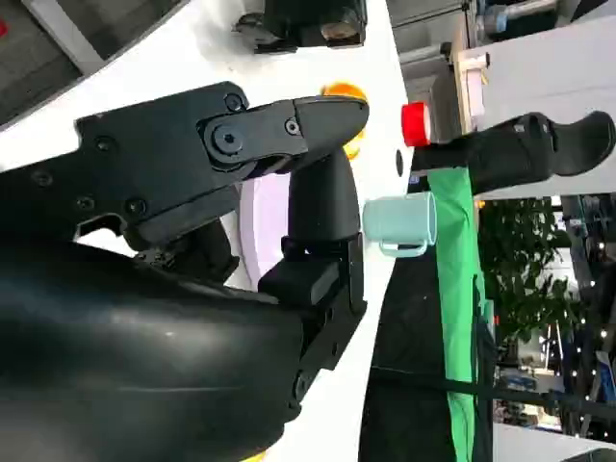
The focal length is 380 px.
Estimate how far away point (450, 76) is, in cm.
186.0
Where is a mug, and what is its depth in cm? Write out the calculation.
Pixel: (399, 221)
Opposite edges: (397, 197), (404, 257)
Apparent size = √((404 - 397)² + (257 - 197)²) = 60 px
Actual size ≈ 9.0 cm
Depth = focal length · actual size / apparent size = 380 · 9.0 / 60 = 57.0 cm
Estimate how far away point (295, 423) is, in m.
0.363
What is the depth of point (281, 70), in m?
0.364
